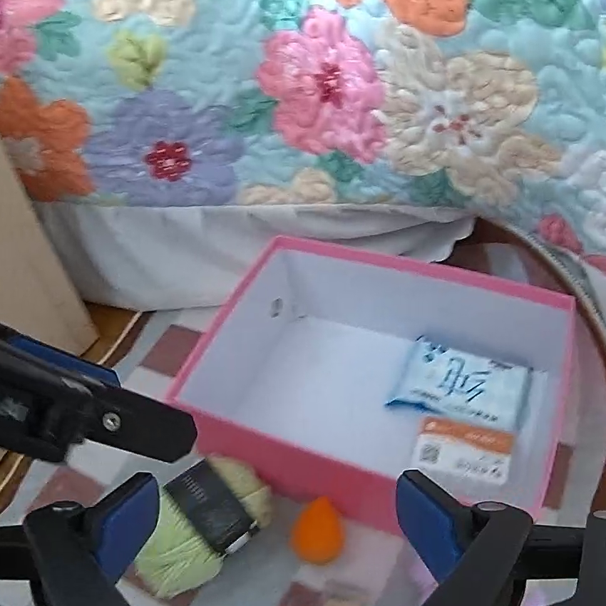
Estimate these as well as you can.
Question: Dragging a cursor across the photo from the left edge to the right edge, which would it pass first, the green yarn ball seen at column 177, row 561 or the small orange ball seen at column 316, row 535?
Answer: the green yarn ball

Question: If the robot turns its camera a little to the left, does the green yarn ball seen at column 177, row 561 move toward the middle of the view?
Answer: yes

